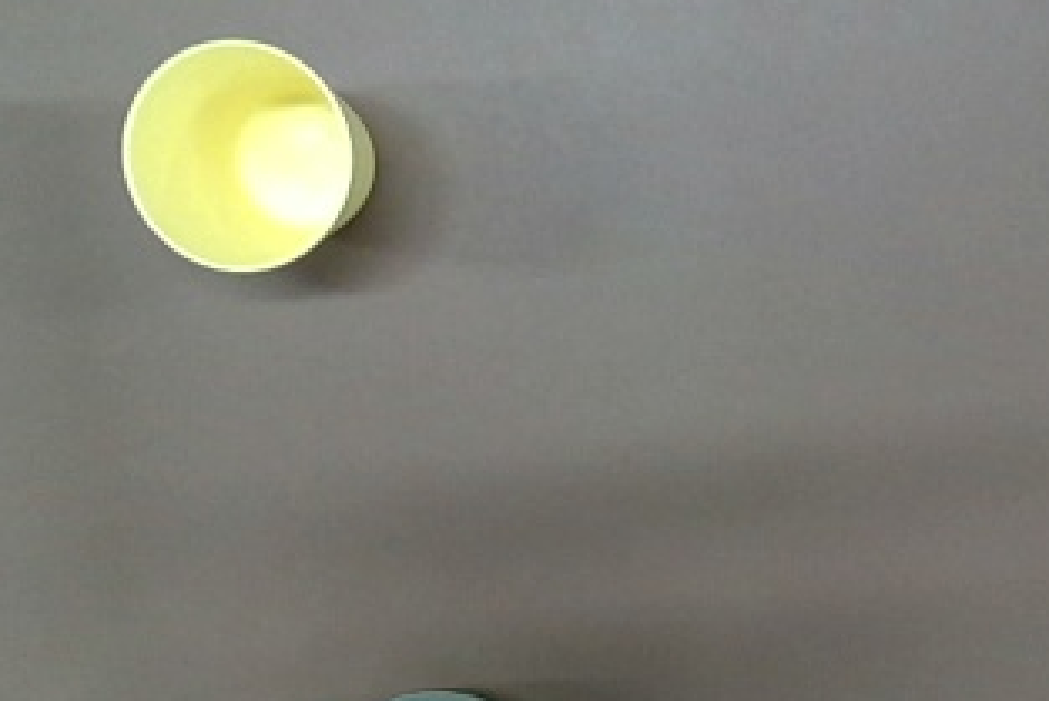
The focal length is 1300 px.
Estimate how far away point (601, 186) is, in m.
0.517
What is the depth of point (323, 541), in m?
0.542
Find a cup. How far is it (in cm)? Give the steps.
Position in the image: (242, 155)
Edges: (155, 72), (323, 241)
Span in pixels = √((323 − 155)² + (241 − 72)²) = 238 px
Real span ≈ 9.2 cm
Depth = focal length × real span ÷ span in pixels = 1300 × 9.2 ÷ 238 = 50.3 cm
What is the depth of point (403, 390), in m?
0.530
